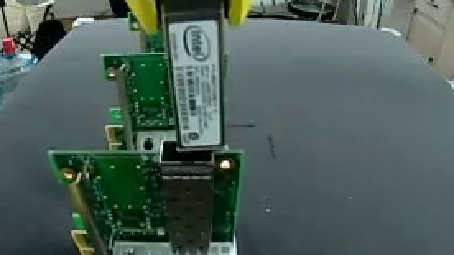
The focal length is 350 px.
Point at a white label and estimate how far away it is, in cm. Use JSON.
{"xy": [191, 40], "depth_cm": 8.8}
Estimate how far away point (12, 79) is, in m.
1.39
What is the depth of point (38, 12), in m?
1.93
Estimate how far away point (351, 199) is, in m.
0.29
